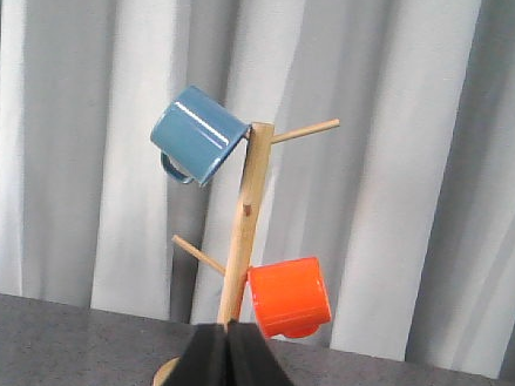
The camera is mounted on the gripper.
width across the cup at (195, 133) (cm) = 6.9
